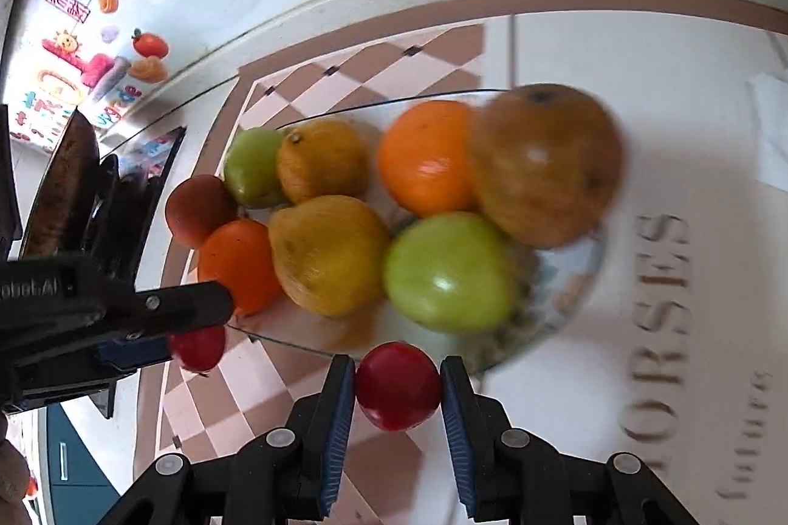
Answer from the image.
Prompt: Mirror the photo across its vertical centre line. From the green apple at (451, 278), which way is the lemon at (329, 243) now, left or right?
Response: Right

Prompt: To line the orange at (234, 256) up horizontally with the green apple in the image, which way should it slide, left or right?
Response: Right

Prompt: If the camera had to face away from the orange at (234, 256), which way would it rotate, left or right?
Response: Right

